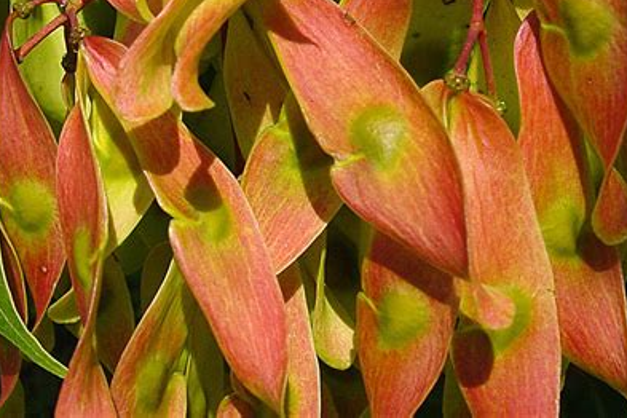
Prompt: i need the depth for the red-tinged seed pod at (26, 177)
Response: I'd say 278 mm.

